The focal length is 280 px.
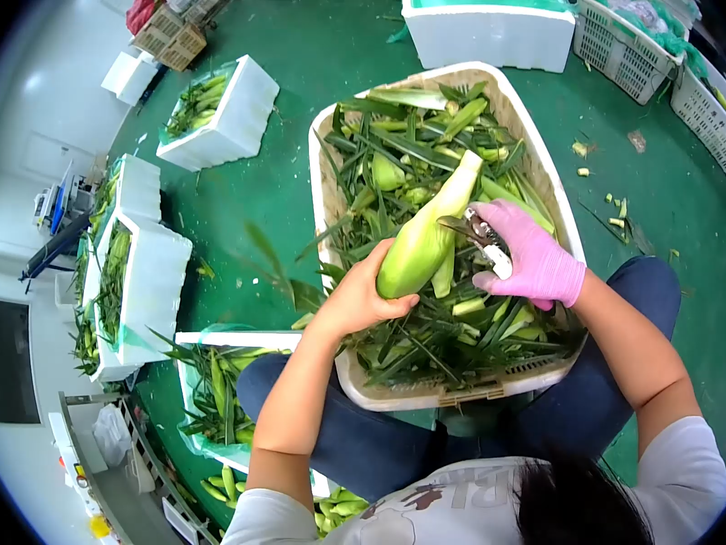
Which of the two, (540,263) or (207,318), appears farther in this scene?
(207,318)

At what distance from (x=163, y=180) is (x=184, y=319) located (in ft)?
3.622

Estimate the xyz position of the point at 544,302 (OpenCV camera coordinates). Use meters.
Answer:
(0.224, 0.038, 0.291)

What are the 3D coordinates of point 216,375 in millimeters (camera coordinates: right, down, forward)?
(-544, 383, 880)

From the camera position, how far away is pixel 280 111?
46.49 inches

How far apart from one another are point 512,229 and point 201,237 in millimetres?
1462

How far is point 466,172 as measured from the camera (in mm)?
253

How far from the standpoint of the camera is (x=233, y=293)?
3.761 feet

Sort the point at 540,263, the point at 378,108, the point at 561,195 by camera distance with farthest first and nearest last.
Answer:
the point at 378,108
the point at 561,195
the point at 540,263

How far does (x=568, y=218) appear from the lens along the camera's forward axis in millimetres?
377

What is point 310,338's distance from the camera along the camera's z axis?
346 millimetres

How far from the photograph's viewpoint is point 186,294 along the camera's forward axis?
1.301 meters

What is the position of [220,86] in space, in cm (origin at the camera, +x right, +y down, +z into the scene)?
(-68.6, -87.3, 97.7)

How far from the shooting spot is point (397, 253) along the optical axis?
312 mm

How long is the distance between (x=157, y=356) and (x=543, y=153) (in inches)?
60.65

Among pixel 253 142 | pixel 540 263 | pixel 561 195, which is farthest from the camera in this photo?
pixel 253 142

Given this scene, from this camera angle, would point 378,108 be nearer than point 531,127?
No

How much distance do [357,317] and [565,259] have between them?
255 mm

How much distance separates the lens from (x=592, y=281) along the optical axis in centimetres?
24.0

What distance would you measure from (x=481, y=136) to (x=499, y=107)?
0.315ft

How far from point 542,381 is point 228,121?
1.342 metres

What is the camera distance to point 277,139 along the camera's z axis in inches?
45.25
